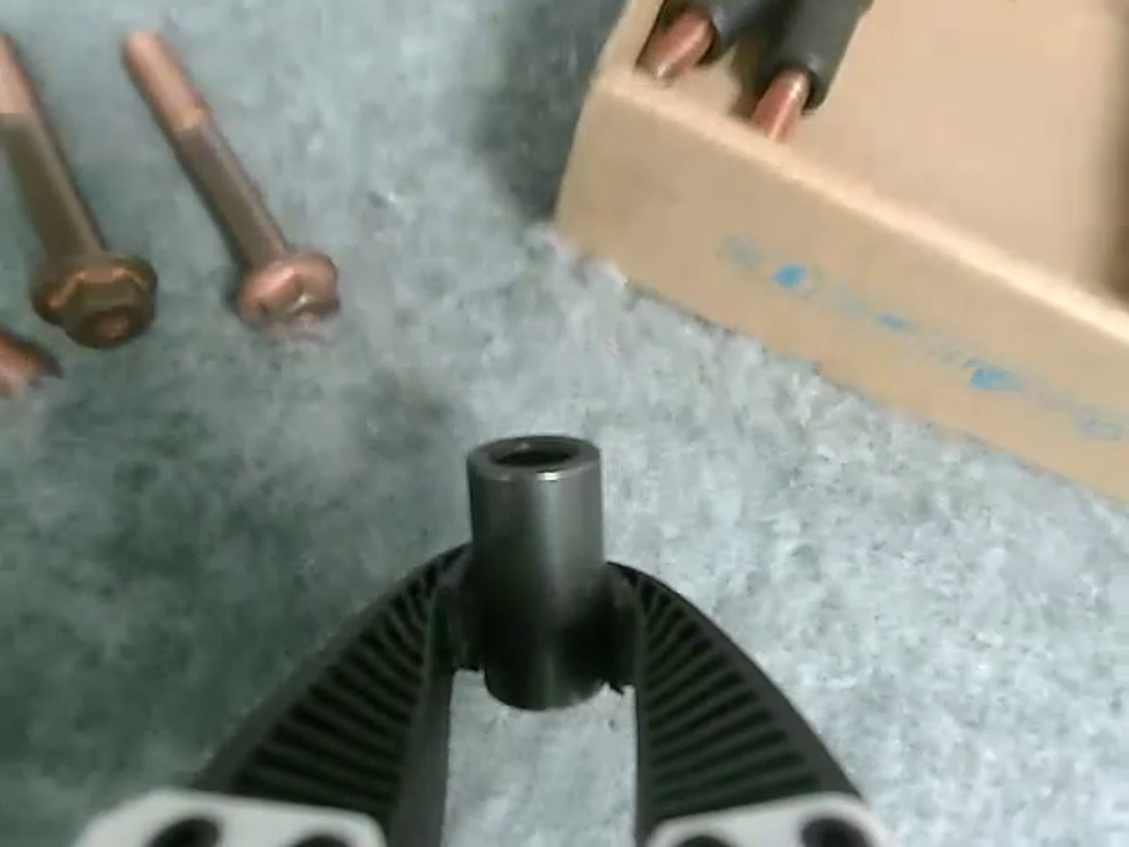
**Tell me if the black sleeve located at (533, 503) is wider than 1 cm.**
yes

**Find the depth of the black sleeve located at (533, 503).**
~10.8 cm

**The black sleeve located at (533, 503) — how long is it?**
~4.0 cm

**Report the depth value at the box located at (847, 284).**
~14.6 cm

